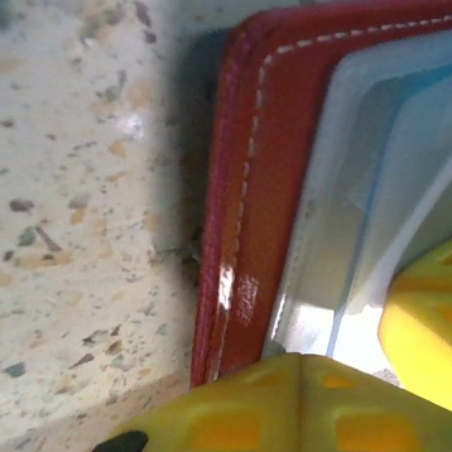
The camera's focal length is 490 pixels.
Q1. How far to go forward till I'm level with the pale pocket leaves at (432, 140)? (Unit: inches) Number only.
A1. 0.4

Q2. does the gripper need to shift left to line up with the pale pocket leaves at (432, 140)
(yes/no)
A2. no

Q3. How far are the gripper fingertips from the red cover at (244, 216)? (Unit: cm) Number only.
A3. 4.5

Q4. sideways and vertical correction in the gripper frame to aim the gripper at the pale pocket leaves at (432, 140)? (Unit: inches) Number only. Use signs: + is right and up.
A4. 0.9, 1.7

